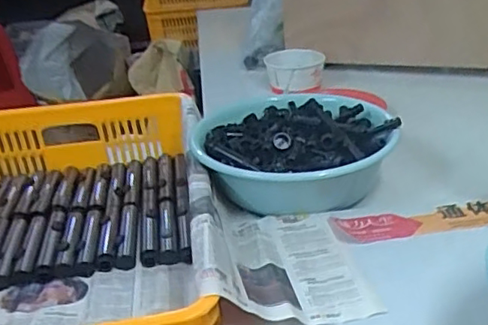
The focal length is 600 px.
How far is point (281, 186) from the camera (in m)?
0.855
